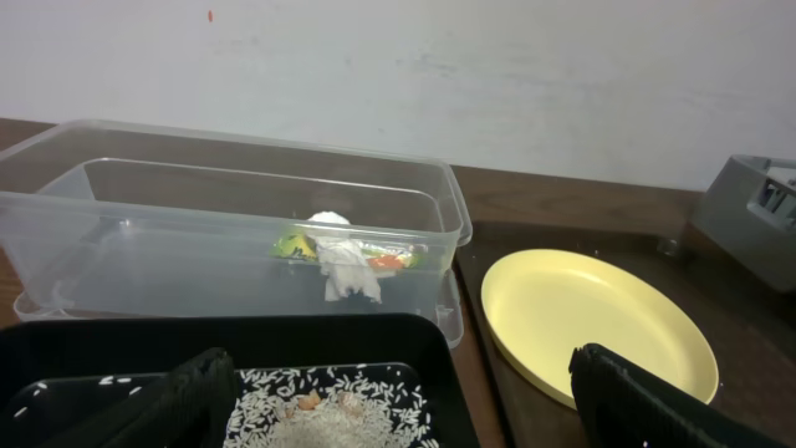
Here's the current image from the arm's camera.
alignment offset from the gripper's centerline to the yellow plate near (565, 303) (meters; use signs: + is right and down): 0.150, 0.154
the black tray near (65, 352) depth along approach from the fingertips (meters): 0.108
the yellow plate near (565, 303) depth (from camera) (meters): 0.367
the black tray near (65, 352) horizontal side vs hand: left
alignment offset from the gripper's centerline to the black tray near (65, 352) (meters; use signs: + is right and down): -0.199, 0.100
